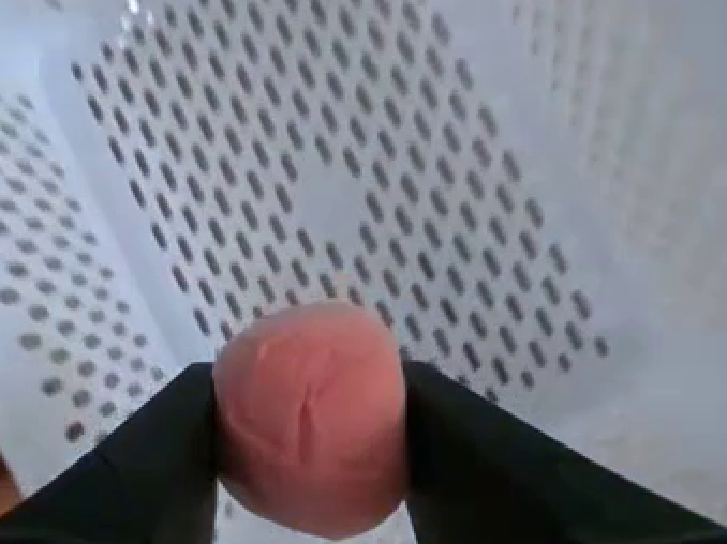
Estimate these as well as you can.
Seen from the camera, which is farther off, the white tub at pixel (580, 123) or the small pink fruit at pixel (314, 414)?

white tub

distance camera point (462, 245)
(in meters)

0.204

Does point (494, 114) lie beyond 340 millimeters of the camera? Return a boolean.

False

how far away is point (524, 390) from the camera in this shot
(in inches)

8.2

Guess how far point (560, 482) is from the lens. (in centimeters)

7.1

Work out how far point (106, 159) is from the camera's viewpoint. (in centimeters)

20.1

